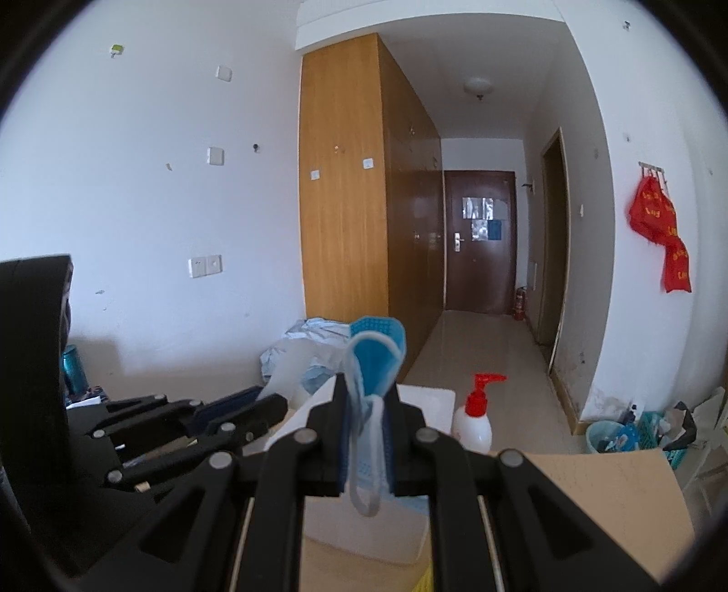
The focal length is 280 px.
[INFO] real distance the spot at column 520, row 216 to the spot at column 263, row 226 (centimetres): 333
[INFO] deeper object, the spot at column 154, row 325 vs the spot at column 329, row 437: spot at column 154, row 325
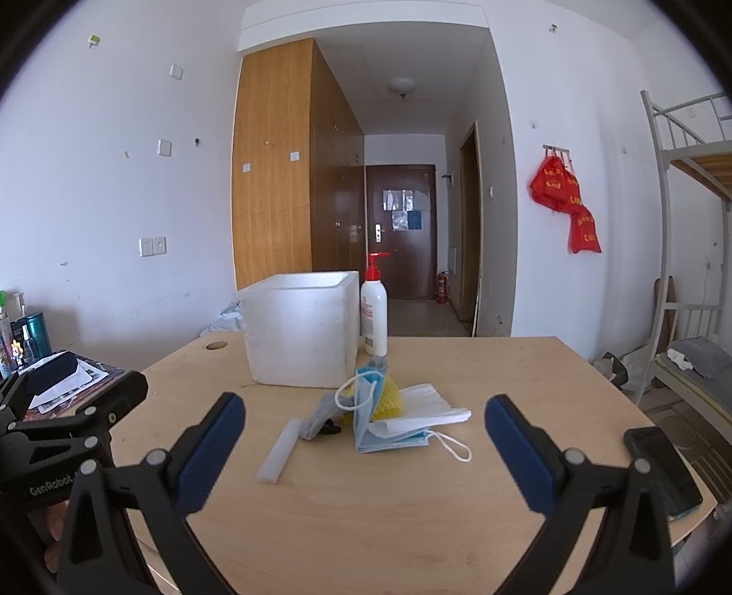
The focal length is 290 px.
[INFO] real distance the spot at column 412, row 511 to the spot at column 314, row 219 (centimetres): 181
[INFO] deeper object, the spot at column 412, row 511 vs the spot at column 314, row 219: spot at column 314, row 219
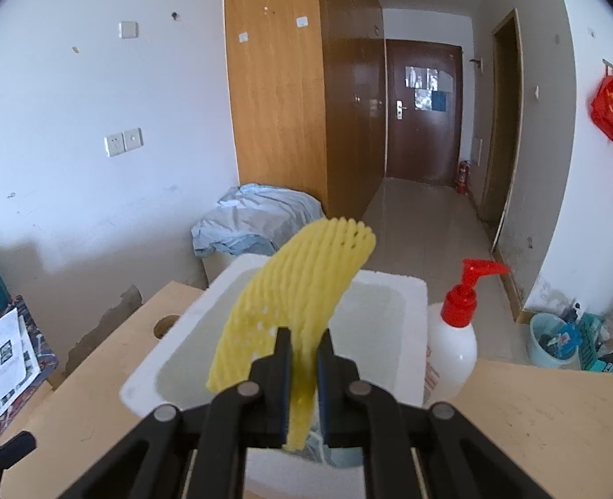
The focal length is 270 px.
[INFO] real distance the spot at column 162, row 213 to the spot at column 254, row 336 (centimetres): 124
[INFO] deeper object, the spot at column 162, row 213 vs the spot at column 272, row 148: spot at column 272, row 148
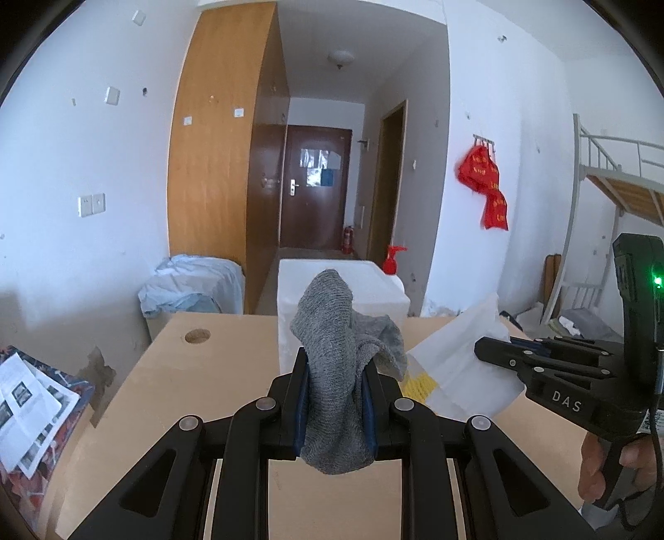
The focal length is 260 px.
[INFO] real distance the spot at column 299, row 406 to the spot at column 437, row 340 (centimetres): 14
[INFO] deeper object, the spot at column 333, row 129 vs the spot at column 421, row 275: spot at column 333, row 129
